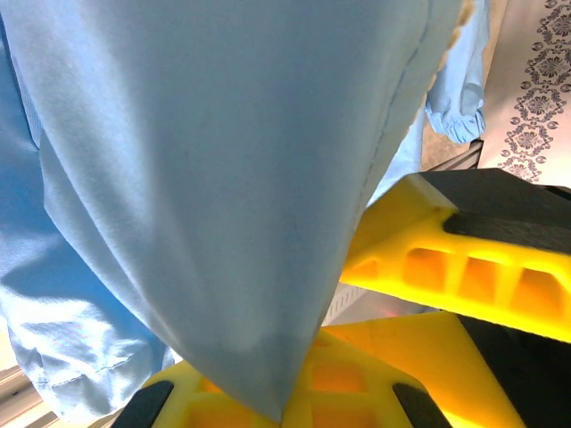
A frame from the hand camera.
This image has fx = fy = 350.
Please report the distance between the lens and the spot at 268,326. [centimetres] Answer in JSON. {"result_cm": 6.9}
Please report the distance between the lens and the spot at 227,299. [centimetres] Answer in JSON. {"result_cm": 6.8}
Please report the distance between the lens and the spot at 425,290. [centimetres] Answer in JSON. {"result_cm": 8.7}
